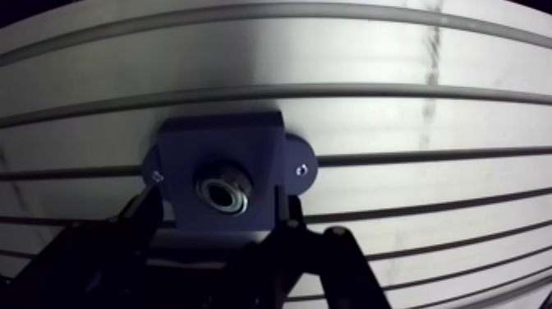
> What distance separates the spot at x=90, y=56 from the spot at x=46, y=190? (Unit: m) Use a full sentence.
The segment joining the spot at x=90, y=56 and the spot at x=46, y=190 has a length of 0.128 m.
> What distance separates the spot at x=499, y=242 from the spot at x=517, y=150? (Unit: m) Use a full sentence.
The segment joining the spot at x=499, y=242 and the spot at x=517, y=150 has a length of 0.112 m.
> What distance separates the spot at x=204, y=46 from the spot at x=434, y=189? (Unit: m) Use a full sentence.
The segment joining the spot at x=204, y=46 and the spot at x=434, y=189 has a length of 0.201 m.
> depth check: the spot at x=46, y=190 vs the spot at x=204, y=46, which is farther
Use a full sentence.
Out of the spot at x=46, y=190 and the spot at x=204, y=46, the one further from the camera is the spot at x=46, y=190.
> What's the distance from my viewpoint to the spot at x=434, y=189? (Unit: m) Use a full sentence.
The z-distance from the camera to the spot at x=434, y=189 is 0.230 m.
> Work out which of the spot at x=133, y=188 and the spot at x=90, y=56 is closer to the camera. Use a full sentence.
Looking at the spot at x=133, y=188 and the spot at x=90, y=56, what sits nearer the lens is the spot at x=90, y=56.
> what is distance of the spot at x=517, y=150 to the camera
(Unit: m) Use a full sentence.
As far as I can tell, the spot at x=517, y=150 is 0.221 m from the camera.
